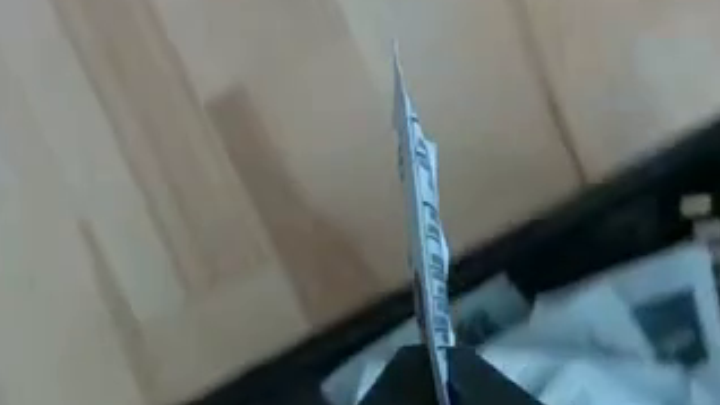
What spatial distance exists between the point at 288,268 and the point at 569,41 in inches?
3.68

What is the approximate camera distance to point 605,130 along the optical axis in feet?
0.63

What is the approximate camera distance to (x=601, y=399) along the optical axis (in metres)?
0.16

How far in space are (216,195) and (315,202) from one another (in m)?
0.03

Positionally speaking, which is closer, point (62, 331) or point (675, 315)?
point (675, 315)

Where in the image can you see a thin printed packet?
(420, 218)

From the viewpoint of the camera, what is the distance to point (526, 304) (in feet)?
0.62

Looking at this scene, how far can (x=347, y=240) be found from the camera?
0.20 metres

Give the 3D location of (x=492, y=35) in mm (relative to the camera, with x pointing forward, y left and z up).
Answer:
(193, -34, 42)

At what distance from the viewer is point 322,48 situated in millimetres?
197

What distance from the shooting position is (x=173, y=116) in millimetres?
201

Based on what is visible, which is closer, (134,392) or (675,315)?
(675,315)

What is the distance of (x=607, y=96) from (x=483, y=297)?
0.06 m

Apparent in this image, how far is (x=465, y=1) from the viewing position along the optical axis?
193 mm

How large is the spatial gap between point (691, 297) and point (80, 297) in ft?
0.53

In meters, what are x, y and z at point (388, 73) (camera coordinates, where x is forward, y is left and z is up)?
(0.196, -0.008, 0.033)

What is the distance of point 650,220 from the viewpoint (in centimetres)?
18.7
